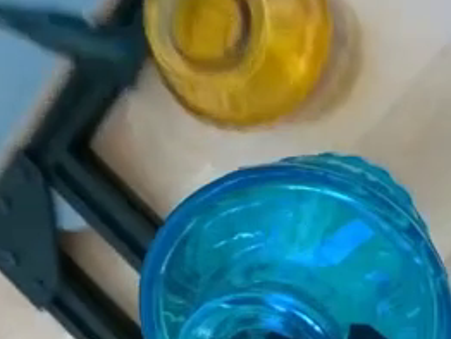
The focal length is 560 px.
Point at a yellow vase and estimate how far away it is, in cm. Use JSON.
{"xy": [236, 11], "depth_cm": 15.6}
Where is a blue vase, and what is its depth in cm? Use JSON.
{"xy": [293, 253], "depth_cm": 11.5}
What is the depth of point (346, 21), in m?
0.232
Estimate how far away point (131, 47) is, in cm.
23.3
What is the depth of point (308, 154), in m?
0.242
